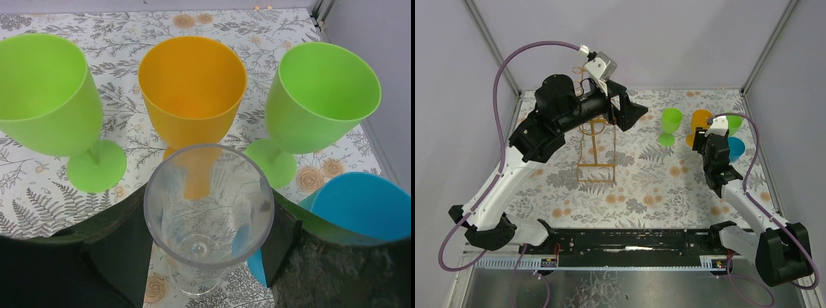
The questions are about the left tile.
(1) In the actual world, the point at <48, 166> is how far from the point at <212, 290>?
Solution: 25.5 cm
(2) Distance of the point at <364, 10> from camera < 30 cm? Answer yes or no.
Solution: no
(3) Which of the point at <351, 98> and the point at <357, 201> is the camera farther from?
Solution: the point at <351, 98>
